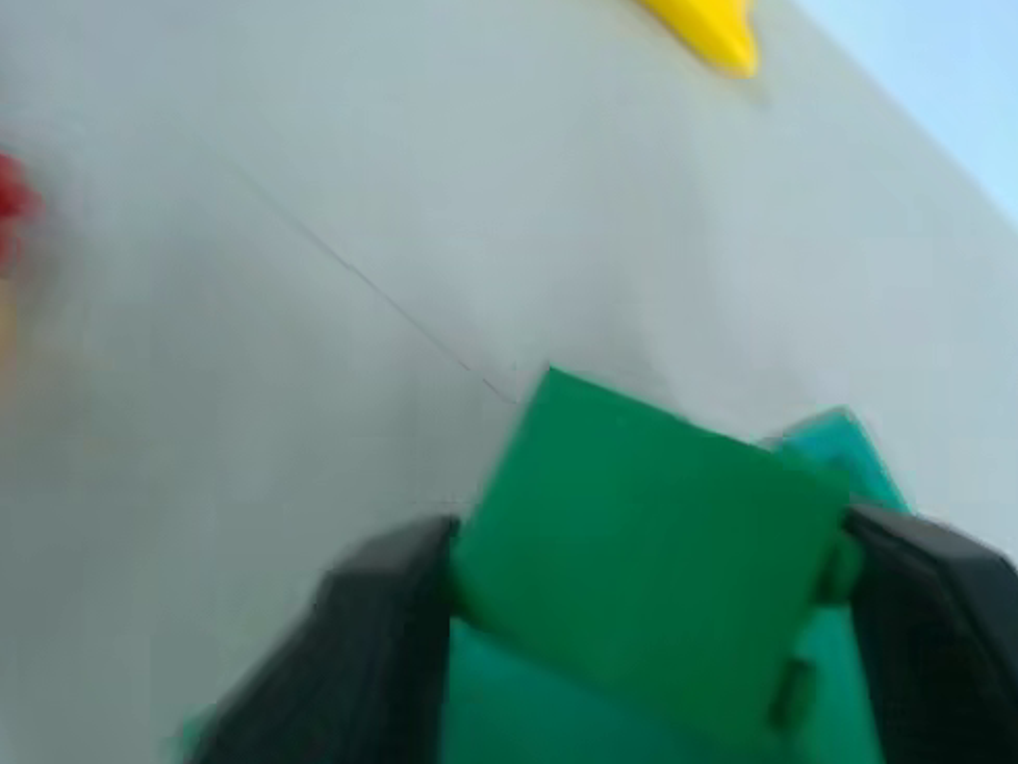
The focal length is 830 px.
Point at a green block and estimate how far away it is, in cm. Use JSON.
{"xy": [642, 552], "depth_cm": 9.1}
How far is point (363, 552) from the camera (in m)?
0.089
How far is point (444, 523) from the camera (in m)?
0.102
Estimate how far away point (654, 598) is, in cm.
9.0
